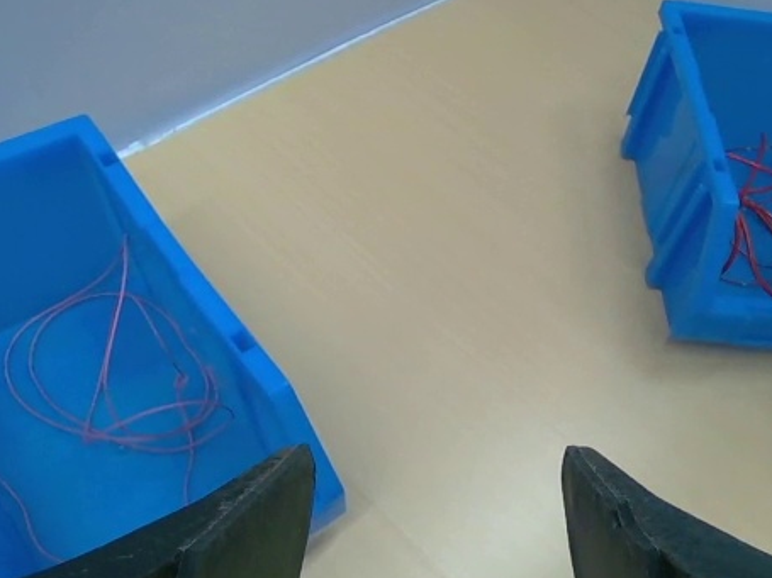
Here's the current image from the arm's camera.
1. Report the distance the divided blue bin near column 22, row 219 lies ahead of the fingertips along the gripper's heading. Answer in centimeters. Just the number.
21.2
2. Relative to where the hand is now, is the divided blue bin near column 22, row 219 left or right?
left
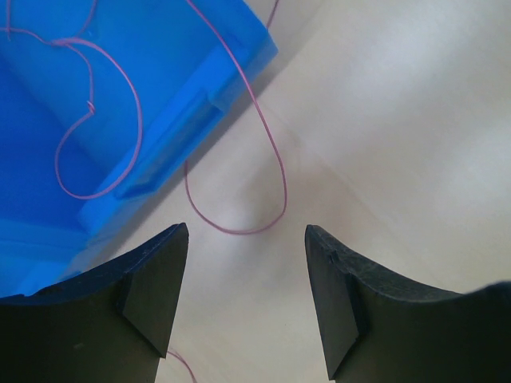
3. Relative to where the hand is now, is the divided blue bin near column 53, row 235 left or right?
left
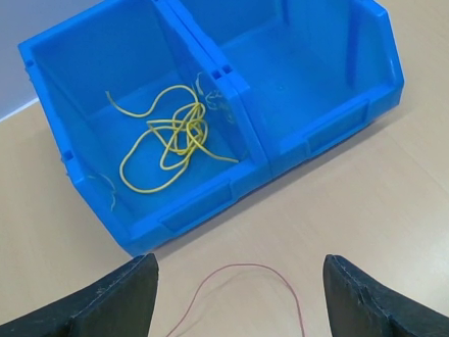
4. Relative to where the hand is now, is the divided blue bin near column 287, row 46 left or right?
right
